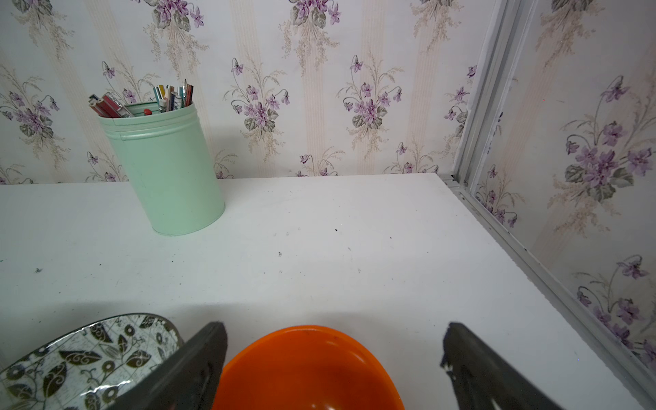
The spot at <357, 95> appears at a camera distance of 45.3 centimeters.
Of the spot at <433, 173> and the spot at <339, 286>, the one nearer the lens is the spot at <339, 286>.
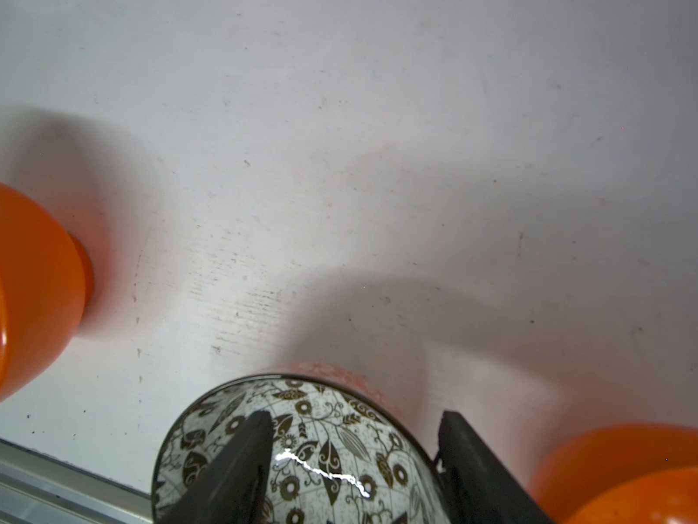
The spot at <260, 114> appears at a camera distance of 14.5 centimeters.
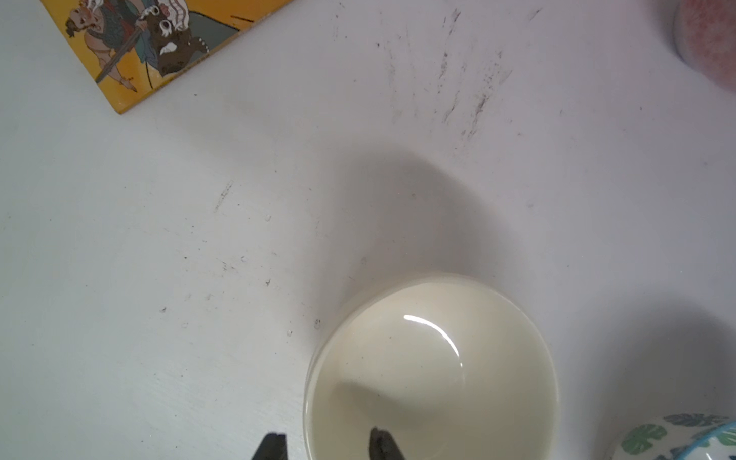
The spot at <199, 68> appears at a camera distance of 18.1 centimeters.
